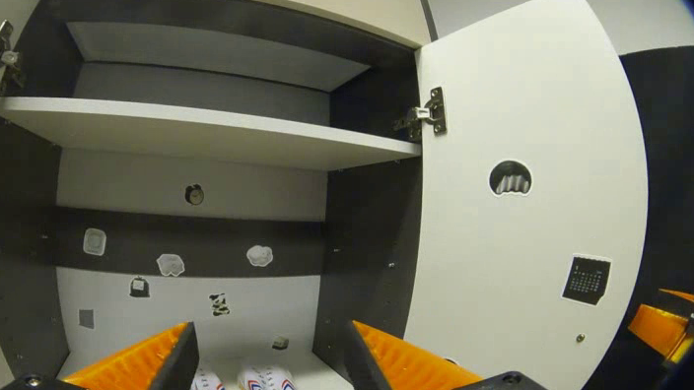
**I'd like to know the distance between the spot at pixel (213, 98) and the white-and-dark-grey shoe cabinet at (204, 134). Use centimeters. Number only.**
23.0

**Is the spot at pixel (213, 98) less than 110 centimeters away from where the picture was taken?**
Yes.

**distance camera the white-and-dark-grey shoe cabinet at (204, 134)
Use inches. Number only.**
12.1

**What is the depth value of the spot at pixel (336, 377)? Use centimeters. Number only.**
49.5

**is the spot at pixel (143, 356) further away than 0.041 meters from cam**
Yes.

